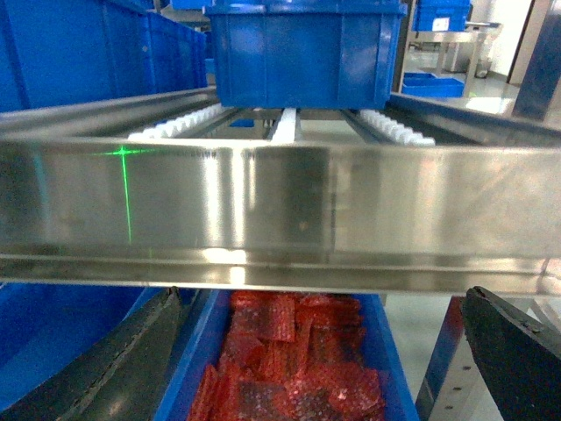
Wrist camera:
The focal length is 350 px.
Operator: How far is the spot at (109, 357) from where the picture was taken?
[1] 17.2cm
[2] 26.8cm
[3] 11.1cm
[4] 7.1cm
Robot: [4]
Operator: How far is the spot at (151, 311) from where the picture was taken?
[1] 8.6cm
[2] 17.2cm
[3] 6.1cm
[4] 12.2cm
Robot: [1]
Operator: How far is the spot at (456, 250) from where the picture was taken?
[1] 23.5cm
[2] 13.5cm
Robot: [1]
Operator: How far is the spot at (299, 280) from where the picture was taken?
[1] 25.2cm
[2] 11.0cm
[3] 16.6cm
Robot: [1]
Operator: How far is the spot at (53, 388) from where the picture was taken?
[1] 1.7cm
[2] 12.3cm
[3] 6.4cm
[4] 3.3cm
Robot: [3]
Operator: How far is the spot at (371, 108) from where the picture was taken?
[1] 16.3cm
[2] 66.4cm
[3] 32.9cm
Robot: [2]
